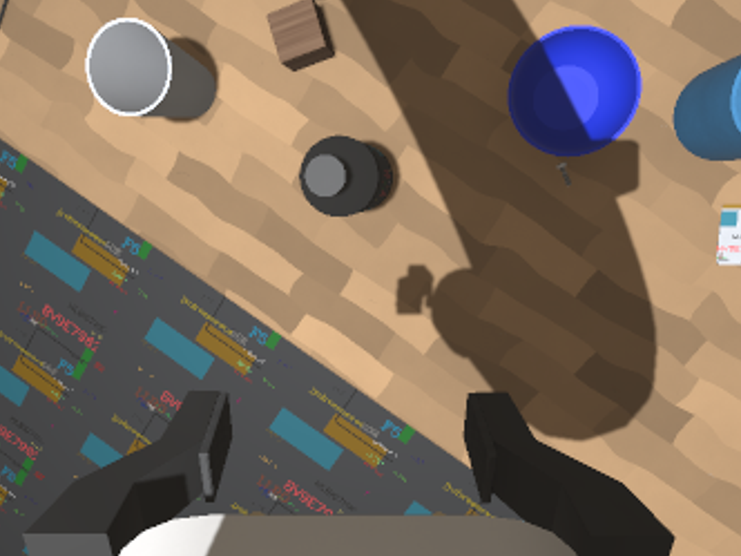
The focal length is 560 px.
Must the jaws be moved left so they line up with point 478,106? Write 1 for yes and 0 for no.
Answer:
0
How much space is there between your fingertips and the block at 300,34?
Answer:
around 42.8 centimeters
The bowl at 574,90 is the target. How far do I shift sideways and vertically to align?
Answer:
20.3 centimeters right and 5.0 centimeters up
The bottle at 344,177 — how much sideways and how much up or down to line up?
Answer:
0.2 centimeters left and 0.4 centimeters up
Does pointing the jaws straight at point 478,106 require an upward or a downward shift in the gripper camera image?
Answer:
up
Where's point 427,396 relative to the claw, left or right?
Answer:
right
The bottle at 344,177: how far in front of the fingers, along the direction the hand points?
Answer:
around 26.5 centimeters
